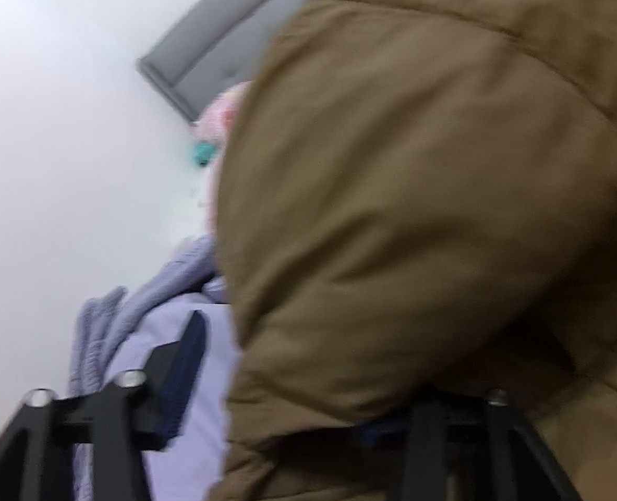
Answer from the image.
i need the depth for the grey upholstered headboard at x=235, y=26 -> about 129.6 centimetres
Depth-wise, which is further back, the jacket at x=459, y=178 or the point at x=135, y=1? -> the point at x=135, y=1
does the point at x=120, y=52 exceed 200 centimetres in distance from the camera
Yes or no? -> no
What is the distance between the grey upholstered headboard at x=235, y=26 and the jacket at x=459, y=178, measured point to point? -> about 171.1 centimetres
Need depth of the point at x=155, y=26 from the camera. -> about 129.0 centimetres
